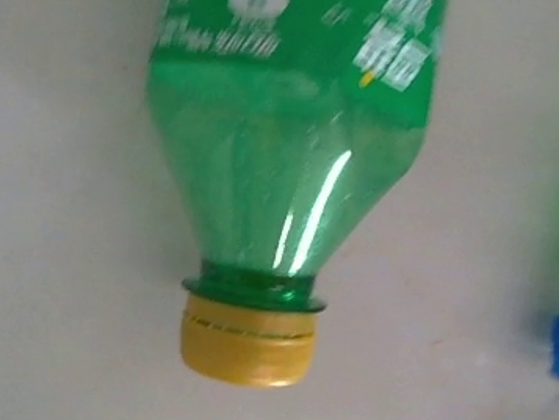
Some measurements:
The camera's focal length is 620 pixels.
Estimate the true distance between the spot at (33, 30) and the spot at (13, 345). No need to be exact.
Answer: Roughly 3 in.
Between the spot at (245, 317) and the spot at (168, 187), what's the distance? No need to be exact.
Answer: Roughly 2 in.
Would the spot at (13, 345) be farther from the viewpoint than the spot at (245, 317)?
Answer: Yep.
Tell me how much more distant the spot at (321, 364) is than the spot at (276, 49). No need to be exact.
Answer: Roughly 3 in.
